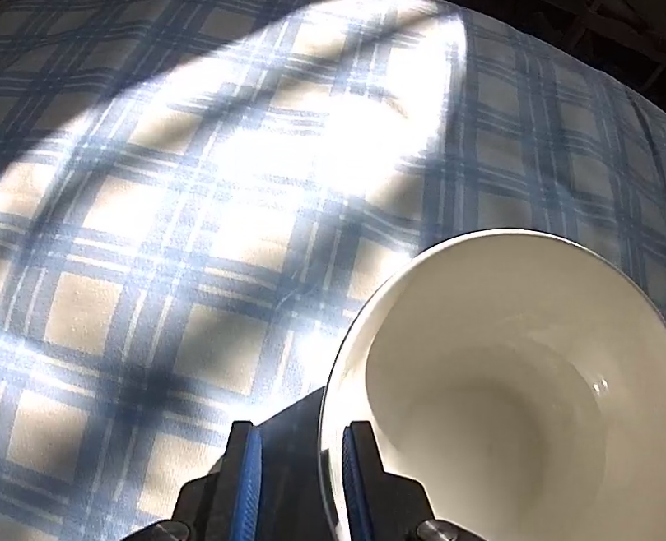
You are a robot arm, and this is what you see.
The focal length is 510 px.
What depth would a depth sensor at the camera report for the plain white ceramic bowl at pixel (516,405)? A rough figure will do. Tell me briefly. It's about 191 mm away.
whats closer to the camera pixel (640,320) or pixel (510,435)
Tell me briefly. It looks like pixel (640,320) is nearer.
